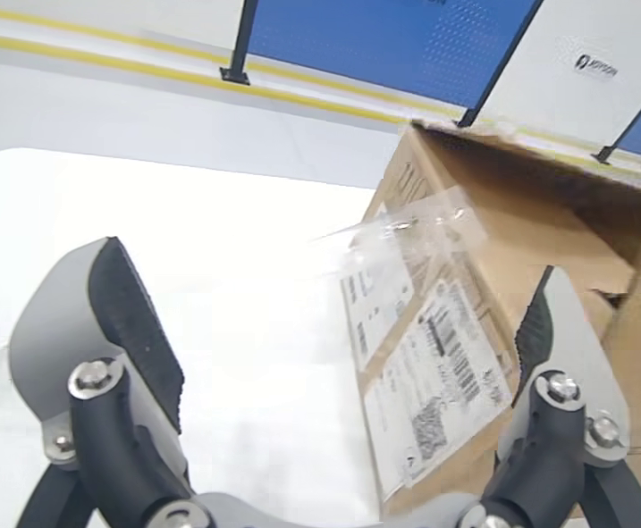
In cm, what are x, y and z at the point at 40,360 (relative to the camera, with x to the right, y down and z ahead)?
(-5.4, 1.9, 8.2)

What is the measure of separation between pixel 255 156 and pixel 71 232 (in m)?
1.372

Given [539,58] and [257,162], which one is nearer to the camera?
[257,162]

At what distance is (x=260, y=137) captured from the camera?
1774 millimetres

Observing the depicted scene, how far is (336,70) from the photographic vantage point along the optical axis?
218.8 centimetres

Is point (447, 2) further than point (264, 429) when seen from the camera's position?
Yes

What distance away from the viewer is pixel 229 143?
166.8 cm

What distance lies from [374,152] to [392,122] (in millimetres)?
401

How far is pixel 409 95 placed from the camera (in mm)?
2397

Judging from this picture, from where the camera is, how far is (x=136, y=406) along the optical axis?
81 mm

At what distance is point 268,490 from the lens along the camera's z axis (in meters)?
0.266

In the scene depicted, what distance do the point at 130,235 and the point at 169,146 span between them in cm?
128.0

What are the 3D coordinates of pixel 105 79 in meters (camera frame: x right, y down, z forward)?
(-0.857, -0.739, 1.680)

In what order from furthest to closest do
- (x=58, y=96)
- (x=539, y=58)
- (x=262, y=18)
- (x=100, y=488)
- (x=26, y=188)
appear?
(x=539, y=58)
(x=262, y=18)
(x=58, y=96)
(x=26, y=188)
(x=100, y=488)

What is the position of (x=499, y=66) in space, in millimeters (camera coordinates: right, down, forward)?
(1038, -1150, 2391)

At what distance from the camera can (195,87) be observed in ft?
6.168

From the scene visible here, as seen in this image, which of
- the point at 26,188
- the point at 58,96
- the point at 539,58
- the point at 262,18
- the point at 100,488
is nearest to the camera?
the point at 100,488

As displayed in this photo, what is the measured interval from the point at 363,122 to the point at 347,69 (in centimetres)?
30.7

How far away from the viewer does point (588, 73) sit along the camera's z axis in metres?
2.556

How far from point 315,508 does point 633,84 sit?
3475 mm

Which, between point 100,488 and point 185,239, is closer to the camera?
point 100,488

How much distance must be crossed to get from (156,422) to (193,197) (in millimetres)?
372

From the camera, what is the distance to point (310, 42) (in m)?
2.052
